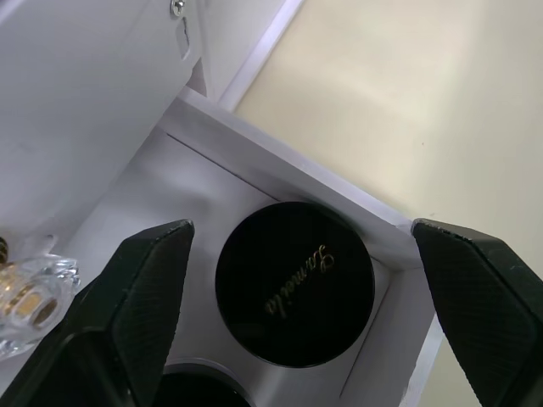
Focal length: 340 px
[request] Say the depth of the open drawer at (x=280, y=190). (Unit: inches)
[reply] 5.1
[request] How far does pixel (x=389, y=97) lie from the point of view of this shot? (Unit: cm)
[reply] 18.6
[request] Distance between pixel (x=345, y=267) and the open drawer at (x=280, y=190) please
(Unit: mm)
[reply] 40
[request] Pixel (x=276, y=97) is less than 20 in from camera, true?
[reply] Yes
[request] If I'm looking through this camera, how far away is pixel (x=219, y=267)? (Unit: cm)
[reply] 10.6
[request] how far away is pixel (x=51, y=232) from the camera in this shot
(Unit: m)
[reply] 0.073
